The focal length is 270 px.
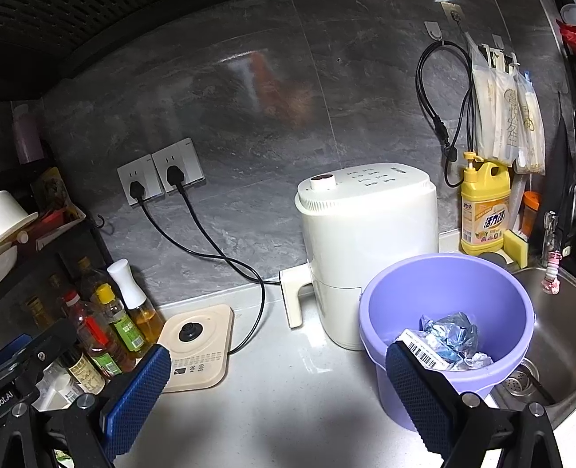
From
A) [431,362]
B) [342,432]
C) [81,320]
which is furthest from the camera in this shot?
[81,320]

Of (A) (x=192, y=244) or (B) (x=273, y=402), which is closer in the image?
(B) (x=273, y=402)

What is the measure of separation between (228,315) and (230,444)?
0.291 metres

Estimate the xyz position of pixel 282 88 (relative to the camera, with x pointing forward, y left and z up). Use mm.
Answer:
(467, 9, 278)

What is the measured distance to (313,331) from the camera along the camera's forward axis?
49.2 centimetres

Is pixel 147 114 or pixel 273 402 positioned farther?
pixel 147 114

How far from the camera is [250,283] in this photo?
604 millimetres

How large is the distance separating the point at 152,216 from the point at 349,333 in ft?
1.478

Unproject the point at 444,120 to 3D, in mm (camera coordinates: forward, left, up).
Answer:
(498, -346, 260)

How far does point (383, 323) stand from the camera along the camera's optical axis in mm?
311

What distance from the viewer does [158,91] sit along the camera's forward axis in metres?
0.440

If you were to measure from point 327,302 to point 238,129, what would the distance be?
35.0 cm

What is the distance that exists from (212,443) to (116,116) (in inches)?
24.49

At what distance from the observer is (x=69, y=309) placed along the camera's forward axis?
40.5 centimetres

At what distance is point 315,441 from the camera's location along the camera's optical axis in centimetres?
28.2

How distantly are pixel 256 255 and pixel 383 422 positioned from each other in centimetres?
41.3

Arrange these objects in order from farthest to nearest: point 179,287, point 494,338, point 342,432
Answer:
point 179,287 → point 342,432 → point 494,338

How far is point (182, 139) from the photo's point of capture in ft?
1.580

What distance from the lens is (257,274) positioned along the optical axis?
1.951 feet

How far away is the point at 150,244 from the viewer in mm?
552

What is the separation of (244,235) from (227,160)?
0.158 metres

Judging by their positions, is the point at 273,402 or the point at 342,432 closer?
the point at 342,432

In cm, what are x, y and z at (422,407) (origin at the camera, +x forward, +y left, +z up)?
(7.1, -4.7, -5.7)
